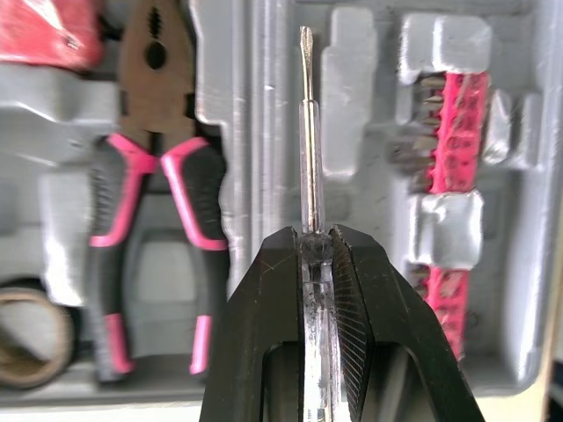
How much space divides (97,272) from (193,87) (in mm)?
80

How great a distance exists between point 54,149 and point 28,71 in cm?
2.8

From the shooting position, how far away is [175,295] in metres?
0.142

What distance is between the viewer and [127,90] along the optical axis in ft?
0.407

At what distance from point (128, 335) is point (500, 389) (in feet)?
0.526

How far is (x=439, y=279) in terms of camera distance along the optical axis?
143mm

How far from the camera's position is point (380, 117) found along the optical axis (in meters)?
0.140

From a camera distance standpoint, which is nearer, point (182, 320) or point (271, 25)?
point (271, 25)

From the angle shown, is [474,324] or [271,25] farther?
[474,324]

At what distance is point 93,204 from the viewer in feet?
0.423

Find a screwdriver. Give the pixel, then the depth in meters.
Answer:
[305,149], 0.104 meters

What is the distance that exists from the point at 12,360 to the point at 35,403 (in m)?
0.021

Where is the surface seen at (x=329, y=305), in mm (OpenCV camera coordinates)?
(12, 26, 93)

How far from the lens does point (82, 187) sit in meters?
0.128

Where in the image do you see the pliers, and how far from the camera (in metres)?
[151,105], 0.125 metres

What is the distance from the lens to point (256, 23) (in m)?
0.122

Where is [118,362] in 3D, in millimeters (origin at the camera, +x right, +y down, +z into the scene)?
(-67, 61, 136)

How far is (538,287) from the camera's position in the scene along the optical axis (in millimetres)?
142
